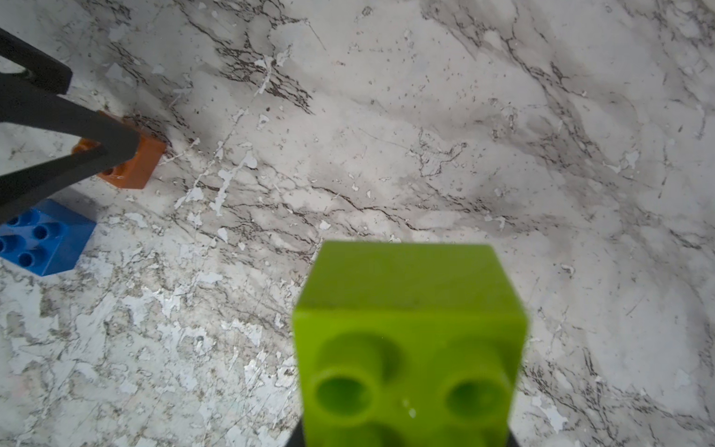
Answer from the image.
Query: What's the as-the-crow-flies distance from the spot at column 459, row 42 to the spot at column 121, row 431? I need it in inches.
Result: about 12.9 inches
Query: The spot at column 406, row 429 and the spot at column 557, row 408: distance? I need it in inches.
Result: about 9.1 inches
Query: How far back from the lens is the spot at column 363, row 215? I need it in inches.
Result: about 8.5 inches
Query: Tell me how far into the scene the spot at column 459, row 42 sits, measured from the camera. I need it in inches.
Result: about 8.2 inches
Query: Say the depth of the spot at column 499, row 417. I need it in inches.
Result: about 2.2 inches
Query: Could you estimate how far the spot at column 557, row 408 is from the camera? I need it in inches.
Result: about 8.8 inches
